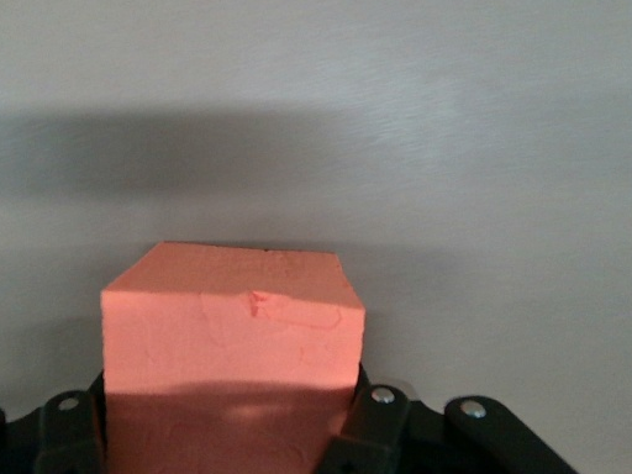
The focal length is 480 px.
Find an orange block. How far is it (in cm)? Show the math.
Position in the image: (233, 343)
Edges: (104, 358), (359, 358)
Span in the image = 359 - 104 = 255 px
True span ≈ 6.1 cm
Depth = focal length * true span / span in the image = 480 * 6.1 / 255 = 11.5 cm
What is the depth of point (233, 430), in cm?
11.5
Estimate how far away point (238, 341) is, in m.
0.112
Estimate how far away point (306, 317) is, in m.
0.112
